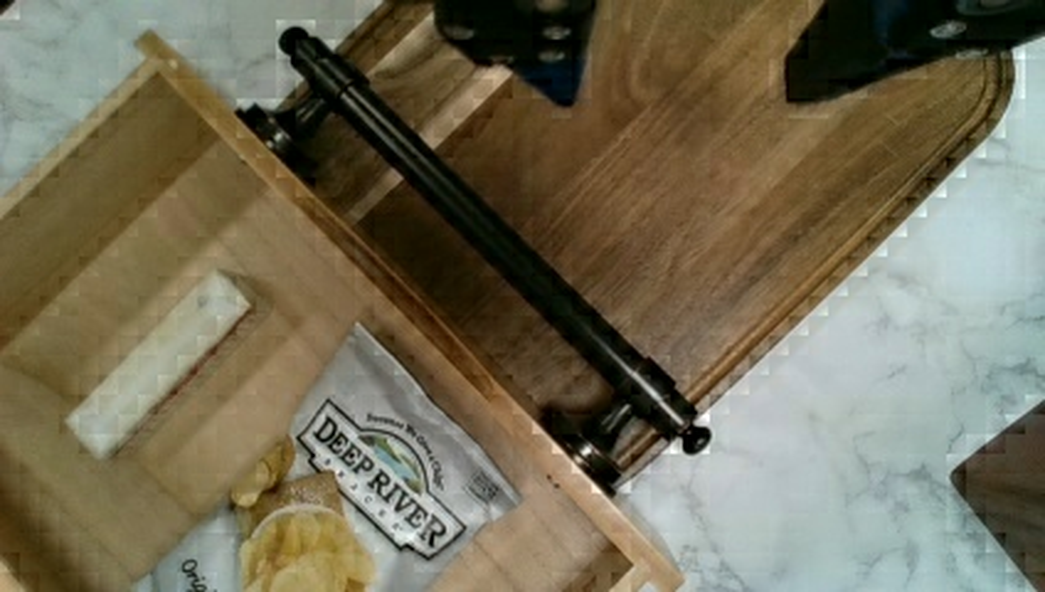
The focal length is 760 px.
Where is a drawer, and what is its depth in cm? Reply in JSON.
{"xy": [136, 247], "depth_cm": 44.5}
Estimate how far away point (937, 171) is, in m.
0.437
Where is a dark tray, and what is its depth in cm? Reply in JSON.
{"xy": [740, 210], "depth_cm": 44.4}
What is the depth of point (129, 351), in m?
0.439
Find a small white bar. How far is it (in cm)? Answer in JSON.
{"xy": [156, 363], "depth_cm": 40.2}
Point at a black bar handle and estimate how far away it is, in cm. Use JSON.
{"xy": [494, 252], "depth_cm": 38.1}
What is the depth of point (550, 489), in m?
0.422
